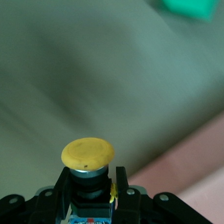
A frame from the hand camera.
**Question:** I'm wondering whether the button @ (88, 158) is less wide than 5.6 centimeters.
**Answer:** Yes.

